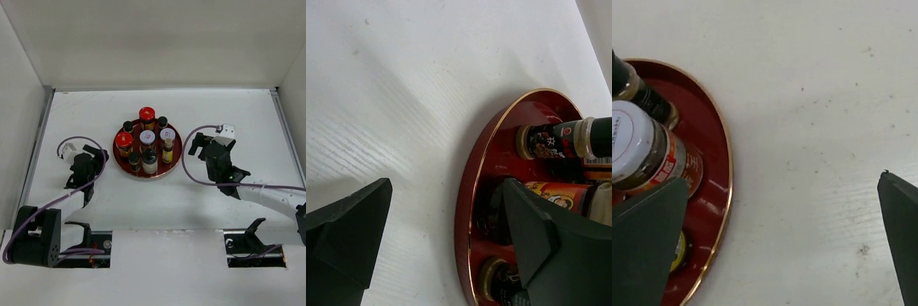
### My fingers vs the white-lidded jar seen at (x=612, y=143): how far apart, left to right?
Left: 4.8 inches

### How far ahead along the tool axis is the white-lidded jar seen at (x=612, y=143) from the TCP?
2.7 inches

